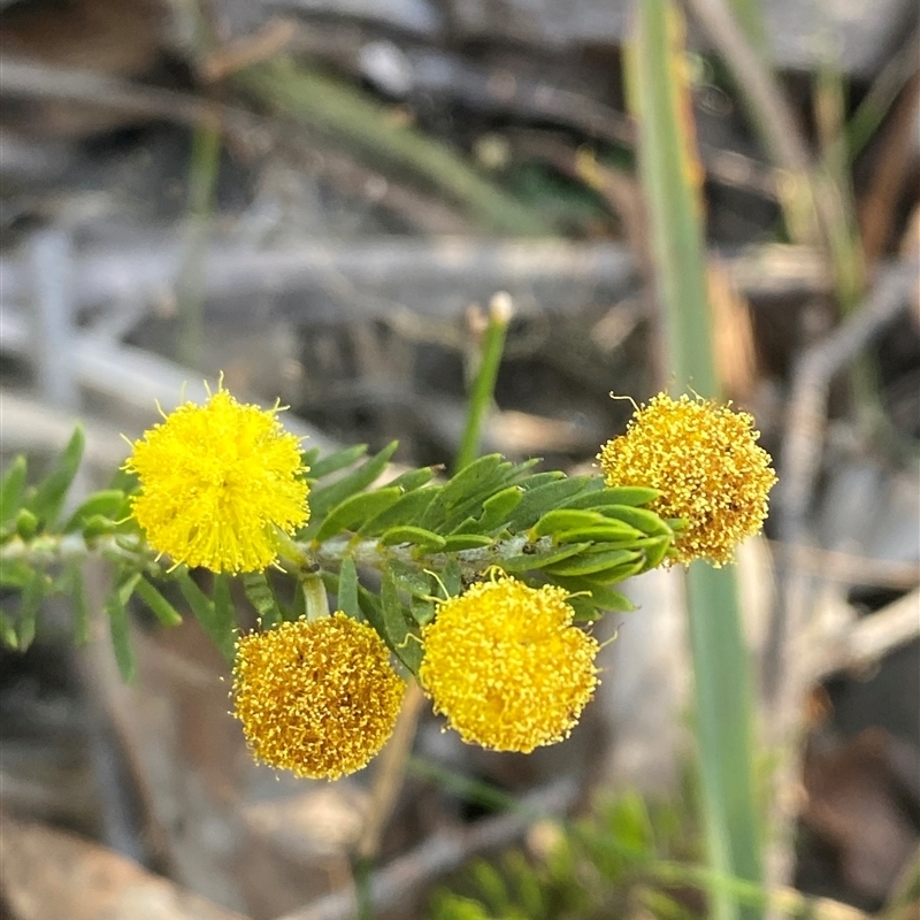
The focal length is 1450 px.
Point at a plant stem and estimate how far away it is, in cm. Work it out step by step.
Position in the image: (485, 380)
Edges: (458, 472), (504, 294)
Size in pixels = sqrt((504 - 458)**2 + (472 - 294)**2) = 184 px
Real size ~ 1.2 cm
Distance = focal length * real size / size in pixels = 1450 * 1.2 / 184 = 9.5 cm
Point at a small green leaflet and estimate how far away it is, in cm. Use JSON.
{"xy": [58, 481], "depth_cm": 8.8}
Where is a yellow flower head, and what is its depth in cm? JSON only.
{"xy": [219, 485], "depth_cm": 6.5}
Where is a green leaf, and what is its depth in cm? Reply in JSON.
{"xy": [399, 625], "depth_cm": 6.9}
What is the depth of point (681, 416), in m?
0.067
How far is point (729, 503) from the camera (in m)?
0.065
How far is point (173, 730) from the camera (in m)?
0.122
